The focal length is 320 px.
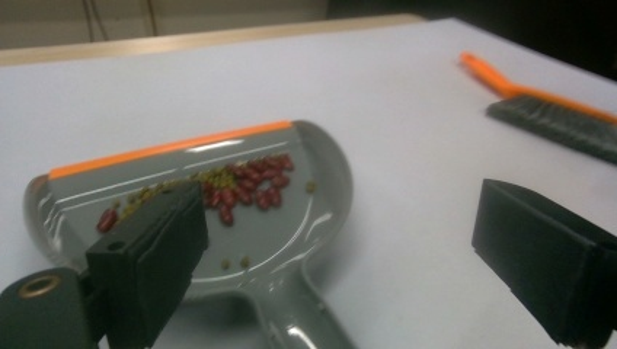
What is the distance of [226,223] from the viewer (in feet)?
0.61

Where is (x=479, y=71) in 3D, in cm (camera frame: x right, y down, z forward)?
(22.2, -13.4, 40.8)

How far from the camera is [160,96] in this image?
29.1 cm

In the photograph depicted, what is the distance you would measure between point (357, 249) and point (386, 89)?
0.745 feet

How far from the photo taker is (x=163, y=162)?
21.6 centimetres

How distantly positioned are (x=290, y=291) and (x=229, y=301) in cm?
3.1

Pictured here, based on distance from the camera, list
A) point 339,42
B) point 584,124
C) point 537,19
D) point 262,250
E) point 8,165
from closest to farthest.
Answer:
point 262,250
point 8,165
point 584,124
point 339,42
point 537,19

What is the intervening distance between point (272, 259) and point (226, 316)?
0.04 meters

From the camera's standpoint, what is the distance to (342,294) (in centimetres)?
17.0

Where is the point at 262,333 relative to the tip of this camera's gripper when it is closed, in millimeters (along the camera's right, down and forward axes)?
(-31, 68, 35)

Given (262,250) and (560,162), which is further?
(560,162)

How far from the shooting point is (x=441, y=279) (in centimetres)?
18.5

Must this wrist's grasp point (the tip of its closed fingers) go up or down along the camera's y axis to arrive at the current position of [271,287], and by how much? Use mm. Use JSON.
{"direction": "down", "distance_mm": 50}

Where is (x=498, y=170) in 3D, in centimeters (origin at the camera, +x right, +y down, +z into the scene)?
(16.3, -0.3, 27.1)

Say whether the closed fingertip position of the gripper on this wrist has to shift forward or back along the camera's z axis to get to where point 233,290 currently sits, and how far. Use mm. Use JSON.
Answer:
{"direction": "forward", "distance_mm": 45}

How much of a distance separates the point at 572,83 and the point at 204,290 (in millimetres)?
552

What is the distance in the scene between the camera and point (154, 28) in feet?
4.23

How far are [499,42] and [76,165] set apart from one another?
2.100 feet

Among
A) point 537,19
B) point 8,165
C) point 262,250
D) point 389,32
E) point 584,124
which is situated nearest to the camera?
point 262,250

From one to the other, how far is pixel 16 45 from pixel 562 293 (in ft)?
4.85

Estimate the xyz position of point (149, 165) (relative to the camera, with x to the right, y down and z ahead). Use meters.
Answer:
(-0.108, -0.006, 0.212)

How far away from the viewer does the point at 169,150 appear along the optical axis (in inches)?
8.70

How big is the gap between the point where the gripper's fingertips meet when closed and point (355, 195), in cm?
11.7

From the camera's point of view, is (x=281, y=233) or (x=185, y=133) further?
(x=185, y=133)

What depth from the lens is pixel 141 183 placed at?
204mm

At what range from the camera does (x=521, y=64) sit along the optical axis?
481mm

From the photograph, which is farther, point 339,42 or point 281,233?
point 339,42
